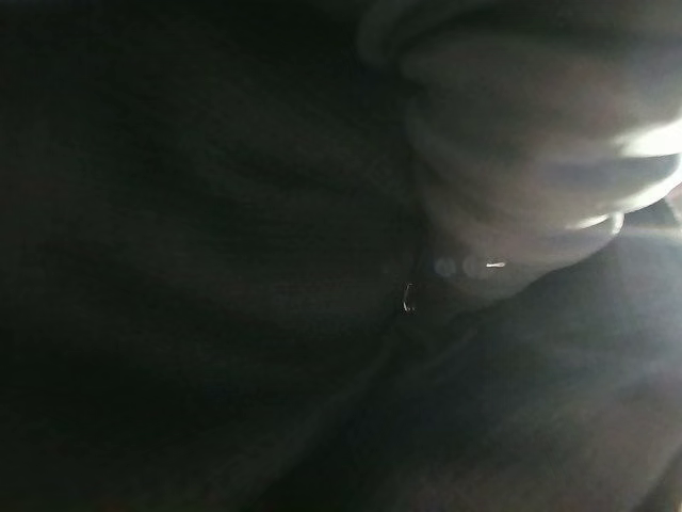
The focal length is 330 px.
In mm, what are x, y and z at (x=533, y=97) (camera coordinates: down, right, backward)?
(-27, 28, -52)

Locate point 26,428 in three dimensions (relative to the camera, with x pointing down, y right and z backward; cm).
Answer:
(2.3, -4.9, -4.9)

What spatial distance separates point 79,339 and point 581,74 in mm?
86

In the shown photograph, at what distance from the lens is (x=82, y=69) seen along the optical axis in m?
0.052

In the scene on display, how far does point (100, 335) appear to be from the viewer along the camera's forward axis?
2.16 inches

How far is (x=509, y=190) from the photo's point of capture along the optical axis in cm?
6.1

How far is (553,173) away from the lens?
56 millimetres

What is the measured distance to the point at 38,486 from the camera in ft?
0.158

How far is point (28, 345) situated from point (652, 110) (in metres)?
0.098

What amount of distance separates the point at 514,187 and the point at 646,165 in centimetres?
1.9

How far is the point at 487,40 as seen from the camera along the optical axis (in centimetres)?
4.9

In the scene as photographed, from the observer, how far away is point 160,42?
0.177ft

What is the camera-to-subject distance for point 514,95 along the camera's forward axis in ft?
0.172

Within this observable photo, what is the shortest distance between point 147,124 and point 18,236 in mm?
26

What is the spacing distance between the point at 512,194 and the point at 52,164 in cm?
7.6

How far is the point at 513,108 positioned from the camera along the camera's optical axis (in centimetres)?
5.4

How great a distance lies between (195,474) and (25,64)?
69mm

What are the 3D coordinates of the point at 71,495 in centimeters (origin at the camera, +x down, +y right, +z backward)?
(3.3, -4.2, -4.9)
